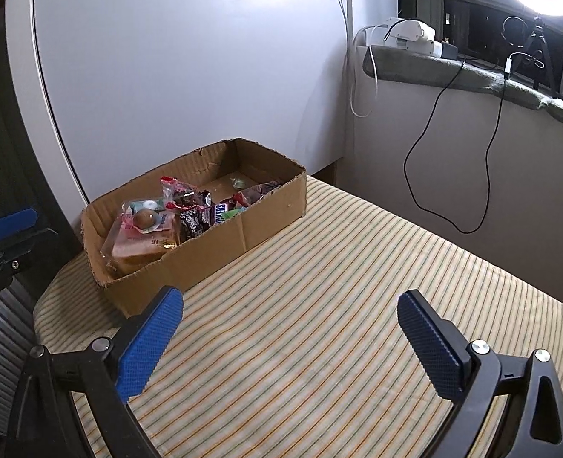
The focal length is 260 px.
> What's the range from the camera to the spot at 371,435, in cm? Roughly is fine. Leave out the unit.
14
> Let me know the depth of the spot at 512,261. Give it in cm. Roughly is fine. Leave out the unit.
45
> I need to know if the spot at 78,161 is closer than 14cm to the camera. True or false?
false
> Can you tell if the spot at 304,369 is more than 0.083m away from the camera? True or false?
true
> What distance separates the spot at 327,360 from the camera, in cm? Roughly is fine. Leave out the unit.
20
